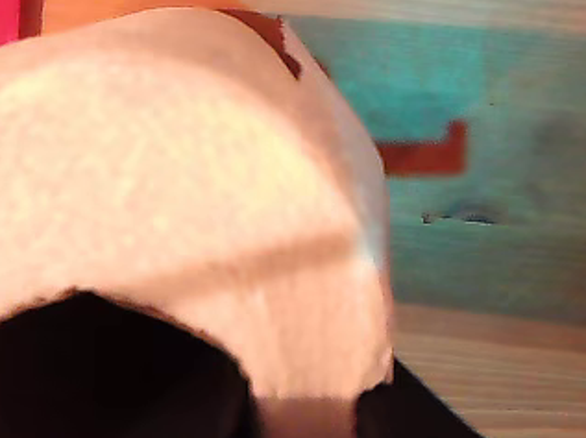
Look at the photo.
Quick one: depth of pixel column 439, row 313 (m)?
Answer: around 0.327 meters
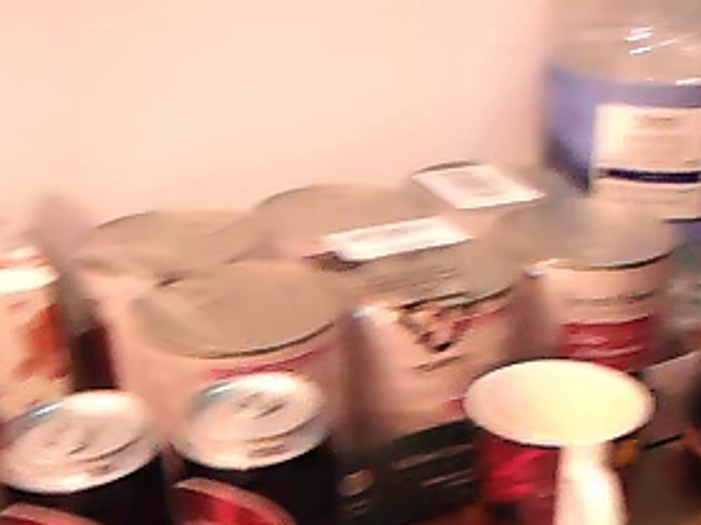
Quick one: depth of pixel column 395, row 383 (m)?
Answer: around 0.559 meters
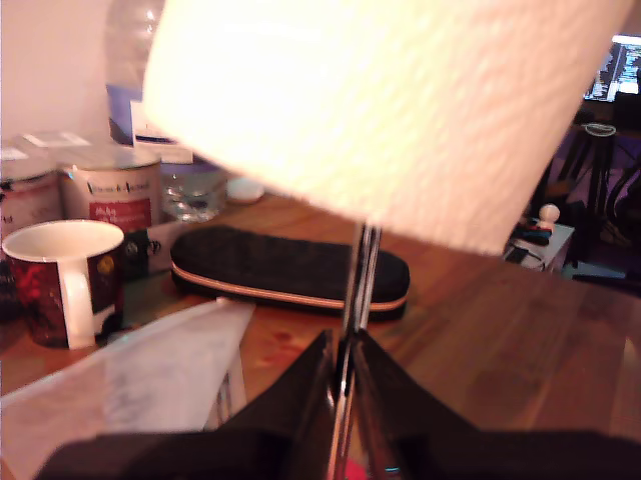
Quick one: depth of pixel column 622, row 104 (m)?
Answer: around 2.363 meters
